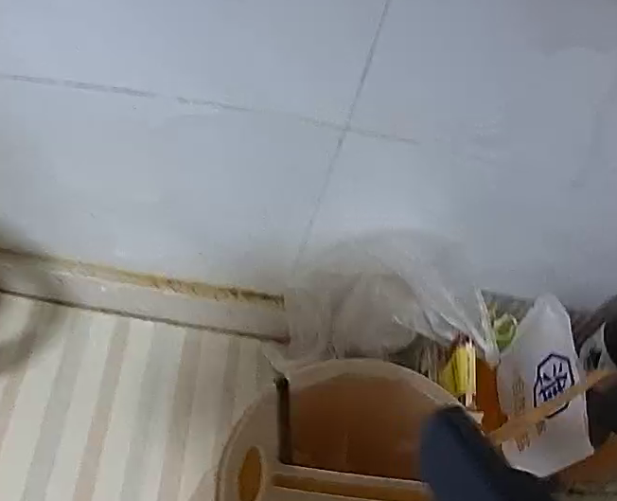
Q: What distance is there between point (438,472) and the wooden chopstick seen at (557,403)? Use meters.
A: 0.282 m
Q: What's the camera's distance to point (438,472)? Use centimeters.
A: 11.0 cm
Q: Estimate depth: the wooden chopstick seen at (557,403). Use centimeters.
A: 34.9 cm
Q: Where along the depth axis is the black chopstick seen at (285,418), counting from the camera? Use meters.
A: 0.261 m
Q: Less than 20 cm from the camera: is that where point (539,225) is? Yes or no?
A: no
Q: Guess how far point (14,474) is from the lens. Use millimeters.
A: 380 mm
